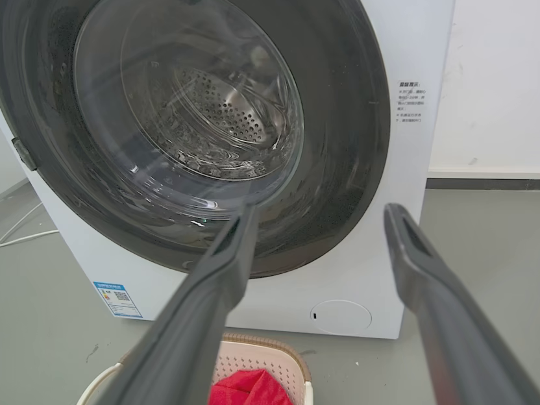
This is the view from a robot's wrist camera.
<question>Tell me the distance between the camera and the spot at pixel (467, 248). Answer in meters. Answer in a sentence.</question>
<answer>It's roughly 0.795m from the lens.</answer>
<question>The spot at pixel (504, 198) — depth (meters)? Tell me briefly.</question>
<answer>About 0.936m from the camera.</answer>
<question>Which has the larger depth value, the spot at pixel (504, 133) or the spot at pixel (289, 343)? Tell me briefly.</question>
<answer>Probably the spot at pixel (504, 133).</answer>
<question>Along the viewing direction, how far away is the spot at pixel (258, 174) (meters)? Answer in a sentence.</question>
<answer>That's 0.485m.</answer>
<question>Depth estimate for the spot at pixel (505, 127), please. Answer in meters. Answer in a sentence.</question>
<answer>It's roughly 0.872m from the lens.</answer>
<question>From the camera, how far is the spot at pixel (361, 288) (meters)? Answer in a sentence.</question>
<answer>It's 0.543m away.</answer>
